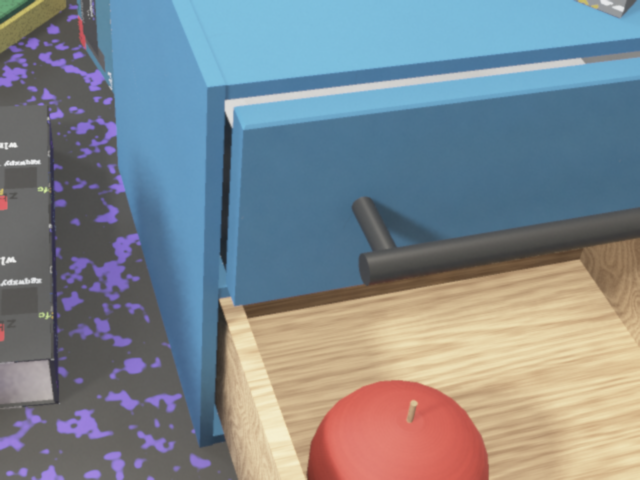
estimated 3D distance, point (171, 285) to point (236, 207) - 4.7 in
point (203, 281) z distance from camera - 15.6 in
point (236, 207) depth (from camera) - 14.3 in
